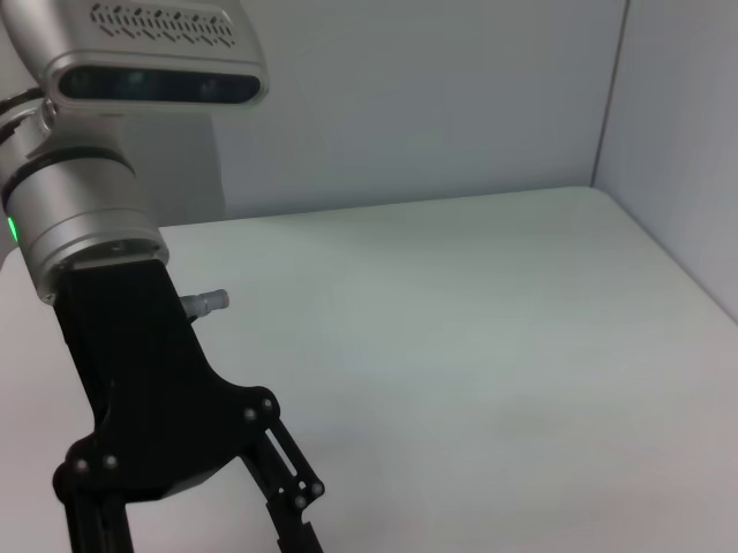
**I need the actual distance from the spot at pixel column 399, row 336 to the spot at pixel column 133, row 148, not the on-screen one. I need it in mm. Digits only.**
307

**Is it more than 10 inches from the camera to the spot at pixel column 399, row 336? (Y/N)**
Y

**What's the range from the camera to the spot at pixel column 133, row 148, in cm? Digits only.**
63.3

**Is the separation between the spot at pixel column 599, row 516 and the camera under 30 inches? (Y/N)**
Y

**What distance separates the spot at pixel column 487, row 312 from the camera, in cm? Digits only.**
54.4

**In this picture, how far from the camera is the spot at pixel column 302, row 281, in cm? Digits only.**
58.4

